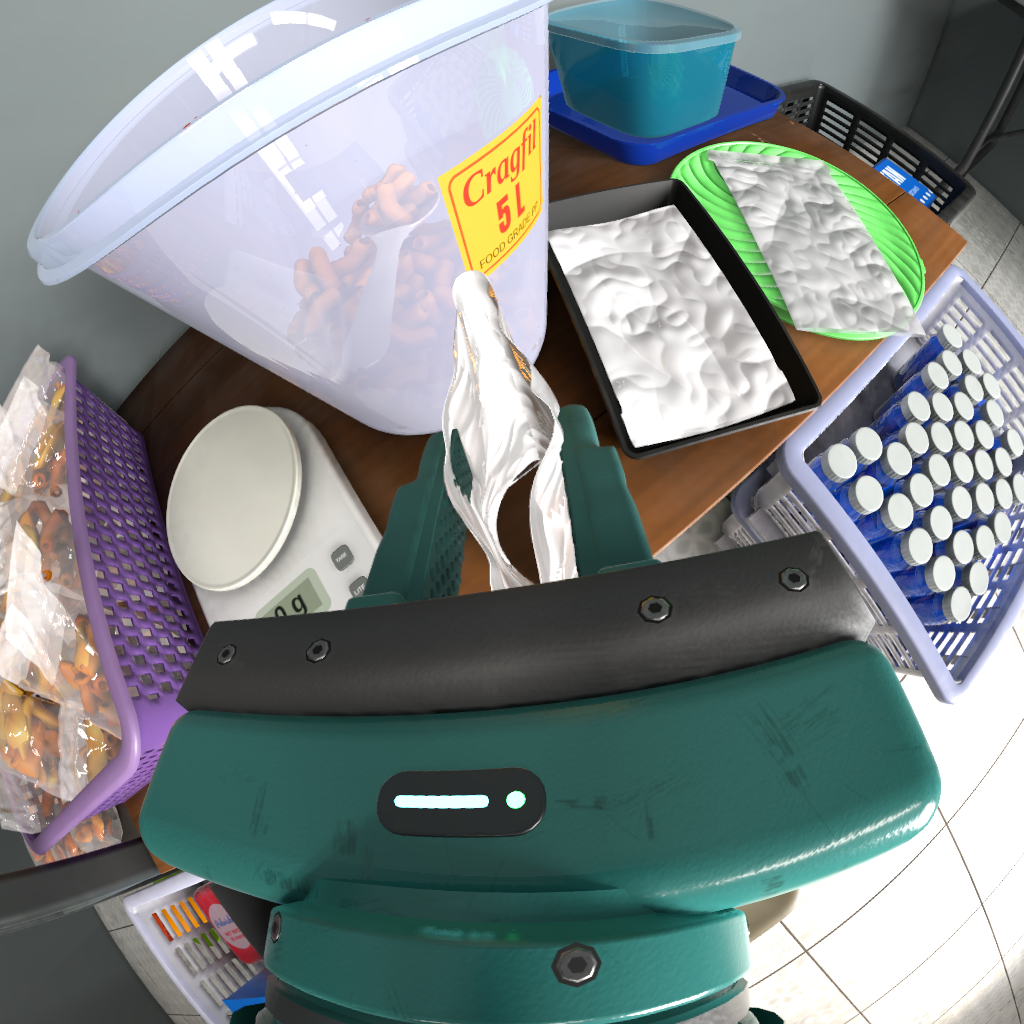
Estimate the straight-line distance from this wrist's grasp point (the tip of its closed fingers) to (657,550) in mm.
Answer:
127

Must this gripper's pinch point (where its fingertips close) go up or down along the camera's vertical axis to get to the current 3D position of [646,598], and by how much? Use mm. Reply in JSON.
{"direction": "down", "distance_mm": 34}

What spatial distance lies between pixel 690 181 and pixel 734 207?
1.71 inches

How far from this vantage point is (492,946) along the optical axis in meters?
0.025

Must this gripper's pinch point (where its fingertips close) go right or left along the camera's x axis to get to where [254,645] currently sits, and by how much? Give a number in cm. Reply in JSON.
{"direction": "left", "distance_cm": 4.4}

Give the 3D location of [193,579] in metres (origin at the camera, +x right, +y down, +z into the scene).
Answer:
(-0.207, 0.044, 0.250)

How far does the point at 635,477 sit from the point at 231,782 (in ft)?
0.780

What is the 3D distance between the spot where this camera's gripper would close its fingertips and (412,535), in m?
0.058

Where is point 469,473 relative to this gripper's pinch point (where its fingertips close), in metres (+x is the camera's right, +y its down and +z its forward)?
(-0.014, 0.010, 0.000)

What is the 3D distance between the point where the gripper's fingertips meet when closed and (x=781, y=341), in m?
0.183

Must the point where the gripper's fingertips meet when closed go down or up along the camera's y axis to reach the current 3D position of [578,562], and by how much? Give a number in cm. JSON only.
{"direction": "down", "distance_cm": 3.2}

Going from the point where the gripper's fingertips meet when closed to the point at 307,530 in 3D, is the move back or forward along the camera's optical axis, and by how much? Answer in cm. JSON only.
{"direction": "forward", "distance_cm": 10.6}

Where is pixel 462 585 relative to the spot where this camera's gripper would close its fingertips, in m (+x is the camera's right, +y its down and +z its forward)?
(-0.028, 0.063, 0.104)

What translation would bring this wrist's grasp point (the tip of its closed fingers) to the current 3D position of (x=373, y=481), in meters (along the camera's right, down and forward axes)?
(-0.086, 0.003, 0.130)

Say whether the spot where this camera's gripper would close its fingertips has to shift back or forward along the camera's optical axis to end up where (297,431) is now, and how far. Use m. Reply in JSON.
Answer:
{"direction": "forward", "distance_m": 0.125}

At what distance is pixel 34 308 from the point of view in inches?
8.72

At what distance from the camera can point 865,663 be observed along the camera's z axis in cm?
4.2

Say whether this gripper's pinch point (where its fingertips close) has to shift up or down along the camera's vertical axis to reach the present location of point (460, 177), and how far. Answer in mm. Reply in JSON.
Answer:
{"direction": "up", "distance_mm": 74}

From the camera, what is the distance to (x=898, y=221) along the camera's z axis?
24.9 centimetres
